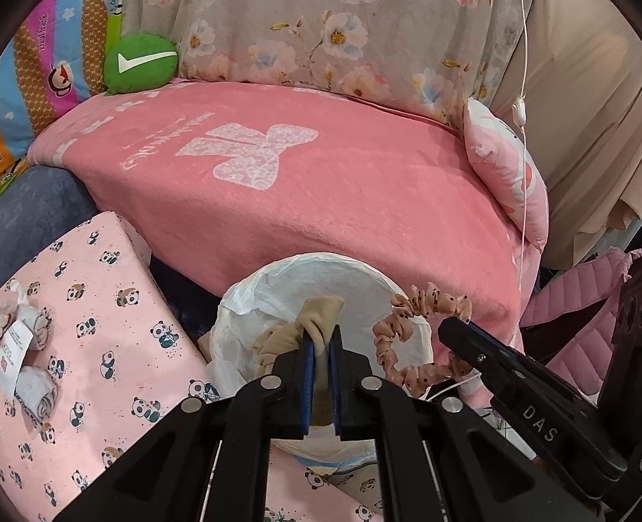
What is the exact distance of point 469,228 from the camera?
0.411 meters

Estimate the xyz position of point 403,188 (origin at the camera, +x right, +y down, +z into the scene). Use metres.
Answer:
(0.148, -0.130, 0.439)

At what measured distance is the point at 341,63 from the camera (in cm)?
67.6

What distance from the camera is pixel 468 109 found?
581 mm

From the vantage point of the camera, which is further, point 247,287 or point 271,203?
point 271,203

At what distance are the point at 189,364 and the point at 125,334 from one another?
0.090 m

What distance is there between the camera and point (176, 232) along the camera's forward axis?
41.1cm

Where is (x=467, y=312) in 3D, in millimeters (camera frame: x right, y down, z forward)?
(93, 33, 145)

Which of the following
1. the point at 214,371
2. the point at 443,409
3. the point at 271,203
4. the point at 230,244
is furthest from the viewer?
the point at 230,244

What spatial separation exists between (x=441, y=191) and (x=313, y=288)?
316mm

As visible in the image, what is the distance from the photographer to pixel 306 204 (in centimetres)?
36.2

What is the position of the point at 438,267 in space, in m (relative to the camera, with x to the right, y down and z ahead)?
(0.166, 0.008, 0.341)

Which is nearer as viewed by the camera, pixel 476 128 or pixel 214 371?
pixel 214 371

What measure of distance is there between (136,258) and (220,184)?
0.541 feet

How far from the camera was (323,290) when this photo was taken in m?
0.375

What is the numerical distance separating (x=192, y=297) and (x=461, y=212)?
57.4 cm

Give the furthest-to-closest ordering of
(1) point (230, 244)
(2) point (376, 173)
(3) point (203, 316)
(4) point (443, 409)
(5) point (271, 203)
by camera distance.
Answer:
1. (3) point (203, 316)
2. (2) point (376, 173)
3. (1) point (230, 244)
4. (5) point (271, 203)
5. (4) point (443, 409)

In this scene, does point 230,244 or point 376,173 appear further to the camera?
point 376,173

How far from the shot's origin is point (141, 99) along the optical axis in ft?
1.942

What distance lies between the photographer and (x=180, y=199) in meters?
0.356

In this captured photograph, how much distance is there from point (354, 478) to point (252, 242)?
437mm

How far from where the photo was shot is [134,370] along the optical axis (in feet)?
0.671

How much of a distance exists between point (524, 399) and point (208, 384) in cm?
25.4
